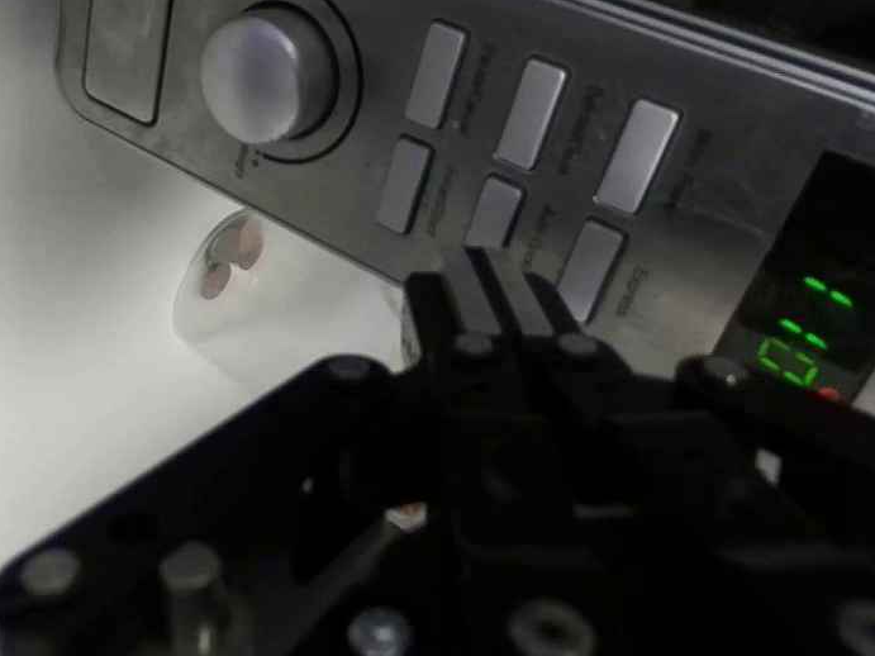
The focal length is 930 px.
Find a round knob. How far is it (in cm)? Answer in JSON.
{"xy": [265, 56], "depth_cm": 19.3}
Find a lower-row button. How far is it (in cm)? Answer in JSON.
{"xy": [598, 246], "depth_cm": 17.5}
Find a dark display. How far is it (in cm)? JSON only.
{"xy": [856, 258], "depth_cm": 15.2}
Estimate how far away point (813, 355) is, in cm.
16.0
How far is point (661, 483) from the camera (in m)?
0.10
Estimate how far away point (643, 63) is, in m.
0.16
